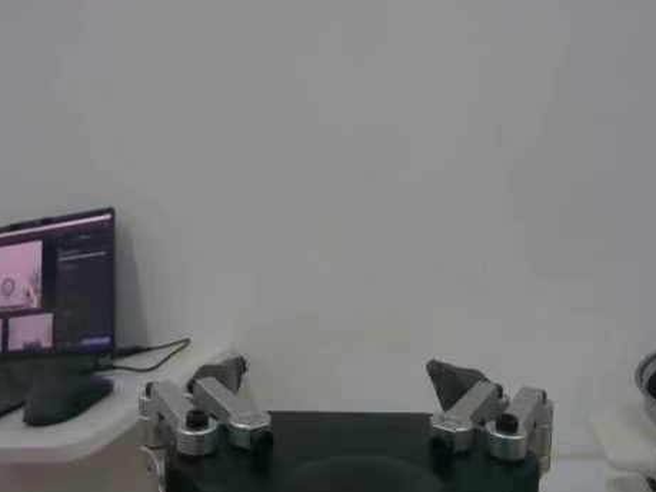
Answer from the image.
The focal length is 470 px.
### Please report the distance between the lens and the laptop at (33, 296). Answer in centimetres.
81.1 centimetres

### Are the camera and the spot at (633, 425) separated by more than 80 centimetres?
No

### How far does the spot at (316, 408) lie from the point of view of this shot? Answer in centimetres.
73.9 centimetres

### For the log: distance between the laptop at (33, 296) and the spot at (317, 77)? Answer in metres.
0.616 metres

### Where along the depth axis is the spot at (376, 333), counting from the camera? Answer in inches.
28.2 inches

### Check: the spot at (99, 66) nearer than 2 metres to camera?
Yes

